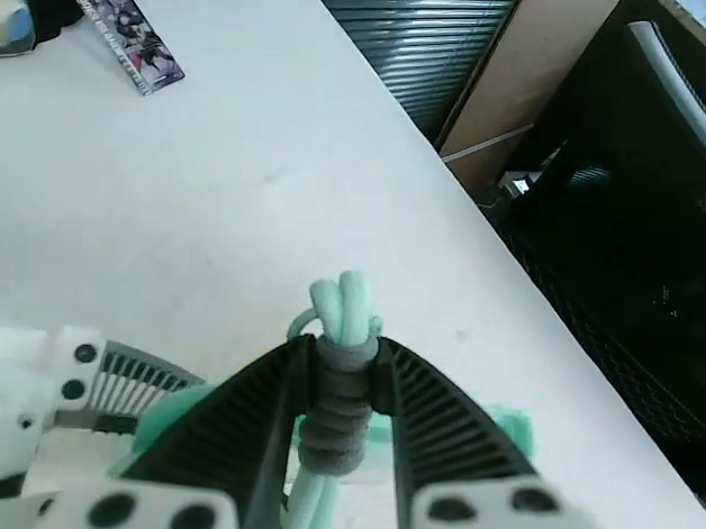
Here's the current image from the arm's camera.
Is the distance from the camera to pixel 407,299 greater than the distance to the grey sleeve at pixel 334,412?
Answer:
Yes.
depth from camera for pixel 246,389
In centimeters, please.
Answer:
Its depth is about 11.0 centimeters.
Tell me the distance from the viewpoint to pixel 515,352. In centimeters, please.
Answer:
Approximately 46.9 centimeters.
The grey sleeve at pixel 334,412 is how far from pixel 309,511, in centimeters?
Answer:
Approximately 3.3 centimeters.
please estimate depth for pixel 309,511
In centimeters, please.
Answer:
Its depth is about 14.2 centimeters.
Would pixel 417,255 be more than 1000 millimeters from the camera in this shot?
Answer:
No.
